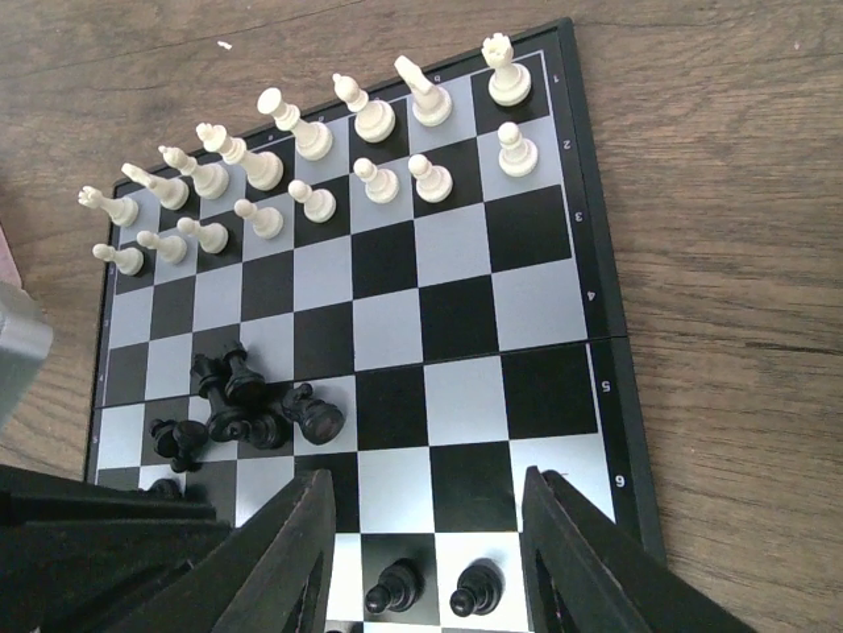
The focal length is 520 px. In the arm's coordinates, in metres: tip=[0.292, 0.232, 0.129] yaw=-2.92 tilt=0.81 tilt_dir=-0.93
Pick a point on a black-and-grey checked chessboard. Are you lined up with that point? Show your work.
Black-and-grey checked chessboard: at (457, 322)
Going straight down, the gripper lands at: (545, 485)
Error right in the picture ~ -0.027 m
Error up in the picture ~ 0.062 m
Picture right, in the arm's axes = (cos(yaw), sin(yaw)) = (cos(-2.92), sin(-2.92)) = (-0.976, -0.220)
Picture up, in the arm's axes = (-sin(yaw), cos(yaw)) = (0.220, -0.976)
Move = error right * picture right + error up * picture up = -0.027 * (-0.976, -0.220) + 0.062 * (0.220, -0.976) = (0.040, -0.055) m
Target = tip + move = (0.292, 0.232) + (0.040, -0.055) = (0.332, 0.177) m
Length of the move = sqrt(0.040**2 + (-0.055)**2) = 0.068 m
Lined up (within 0.02 m)? 0.068 >= 0.02, so no
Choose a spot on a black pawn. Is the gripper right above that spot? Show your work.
Black pawn: at (478, 592)
Going straight down, the gripper lands at: (545, 485)
Error right in the picture ~ -0.019 m
Error up in the picture ~ -0.034 m
Picture right, in the arm's axes = (cos(yaw), sin(yaw)) = (cos(-2.92), sin(-2.92)) = (-0.976, -0.220)
Picture up, in the arm's axes = (-sin(yaw), cos(yaw)) = (0.220, -0.976)
Move = error right * picture right + error up * picture up = -0.019 * (-0.976, -0.220) + (-0.034) * (0.220, -0.976) = (0.011, 0.037) m
Target = tip + move = (0.292, 0.232) + (0.011, 0.037) = (0.303, 0.269) m
Length of the move = sqrt(0.011**2 + 0.037**2) = 0.039 m
Lined up (within 0.02 m)? 0.039 >= 0.02, so no
